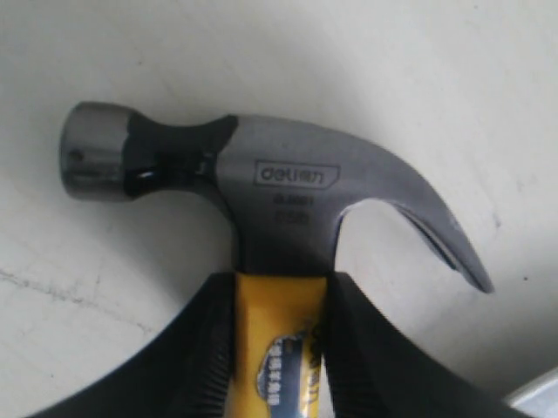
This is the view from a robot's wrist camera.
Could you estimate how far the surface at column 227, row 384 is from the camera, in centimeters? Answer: The depth of the surface at column 227, row 384 is 10.7 centimeters.
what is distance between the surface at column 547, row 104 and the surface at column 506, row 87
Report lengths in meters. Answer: As the crow flies, the surface at column 547, row 104 to the surface at column 506, row 87 is 0.014 meters.
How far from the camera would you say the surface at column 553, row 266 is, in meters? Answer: The camera sees the surface at column 553, row 266 at a depth of 0.134 meters.
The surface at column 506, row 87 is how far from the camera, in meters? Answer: From where the picture was taken, the surface at column 506, row 87 is about 0.121 meters away.
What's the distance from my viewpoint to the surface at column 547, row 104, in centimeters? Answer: The camera is separated from the surface at column 547, row 104 by 12.4 centimeters.
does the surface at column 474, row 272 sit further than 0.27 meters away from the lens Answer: no
